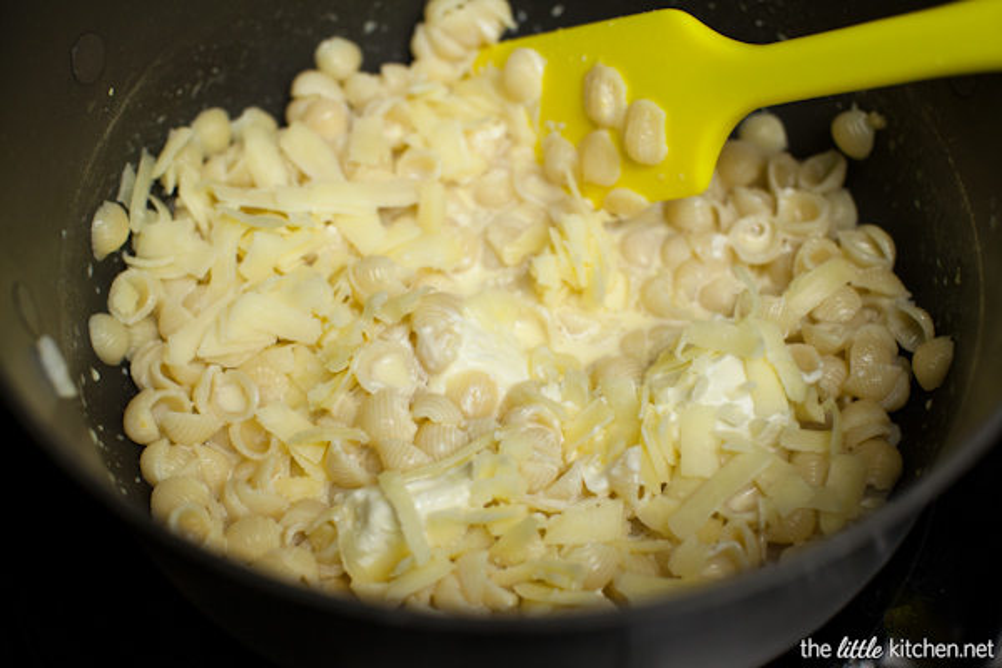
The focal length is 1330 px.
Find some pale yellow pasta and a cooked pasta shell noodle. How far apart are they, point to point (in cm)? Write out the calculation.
Pale yellow pasta: at (645, 132), depth ≈ 34.6 cm
Cooked pasta shell noodle: at (436, 331), depth ≈ 33.3 cm
Offset in the image plane ≈ 7.4 cm
Depth offset = 34.6 − 33.3 = 1.3 cm
Distance = √(offset in the image plane² + depth offset²) = √(7.4² + 1.3²) = 7.5 cm
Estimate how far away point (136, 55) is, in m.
0.338
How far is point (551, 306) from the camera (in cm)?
35.7
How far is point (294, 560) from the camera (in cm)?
29.2
